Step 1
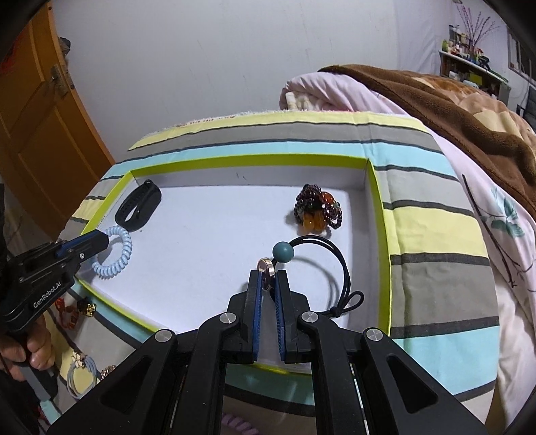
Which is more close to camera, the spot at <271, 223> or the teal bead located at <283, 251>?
the teal bead located at <283, 251>
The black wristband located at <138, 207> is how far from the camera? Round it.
approximately 19 centimeters
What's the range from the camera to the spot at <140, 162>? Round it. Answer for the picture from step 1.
approximately 31 centimeters
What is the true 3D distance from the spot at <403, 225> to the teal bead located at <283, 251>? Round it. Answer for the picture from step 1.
approximately 10 centimeters
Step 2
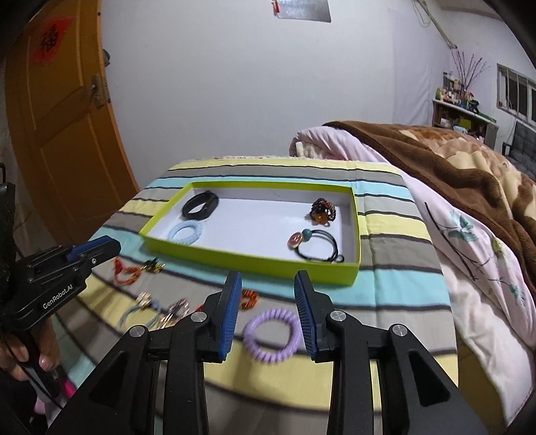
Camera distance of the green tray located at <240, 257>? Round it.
approximately 21 centimeters
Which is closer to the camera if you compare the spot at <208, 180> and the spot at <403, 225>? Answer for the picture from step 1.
the spot at <403, 225>
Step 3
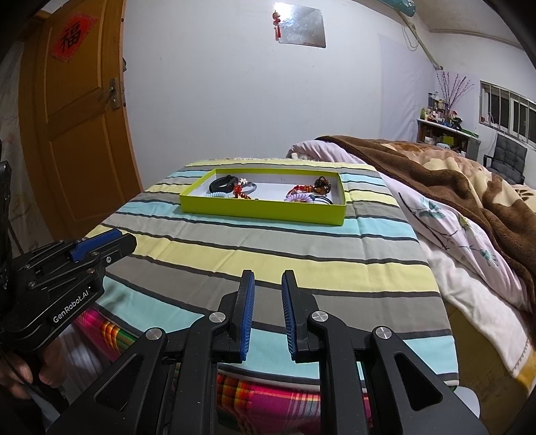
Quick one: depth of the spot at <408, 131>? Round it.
approximately 179 centimeters
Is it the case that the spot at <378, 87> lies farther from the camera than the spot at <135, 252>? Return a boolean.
true
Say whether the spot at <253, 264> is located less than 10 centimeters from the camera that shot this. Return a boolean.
false
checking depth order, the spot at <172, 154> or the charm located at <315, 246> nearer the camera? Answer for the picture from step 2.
the charm located at <315, 246>
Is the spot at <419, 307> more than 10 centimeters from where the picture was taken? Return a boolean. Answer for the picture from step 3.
true
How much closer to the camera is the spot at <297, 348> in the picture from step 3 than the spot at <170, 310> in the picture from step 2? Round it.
13 centimeters
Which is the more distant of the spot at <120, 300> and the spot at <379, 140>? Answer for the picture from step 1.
the spot at <379, 140>
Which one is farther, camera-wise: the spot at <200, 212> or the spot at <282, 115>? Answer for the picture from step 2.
the spot at <282, 115>
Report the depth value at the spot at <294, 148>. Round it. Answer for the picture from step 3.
approximately 90 centimeters
